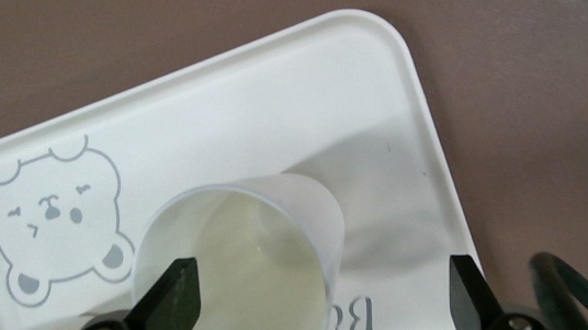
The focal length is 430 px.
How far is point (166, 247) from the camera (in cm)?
17.7
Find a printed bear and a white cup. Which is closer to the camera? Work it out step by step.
Printed bear: pixel (59, 235), depth ≈ 26.3 cm
White cup: pixel (264, 237), depth ≈ 22.9 cm
Comparison: 22.9 < 26.3
Answer: white cup
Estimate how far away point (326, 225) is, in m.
0.194
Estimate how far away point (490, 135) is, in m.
0.218
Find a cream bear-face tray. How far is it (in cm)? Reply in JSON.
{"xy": [318, 100], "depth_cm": 23.0}
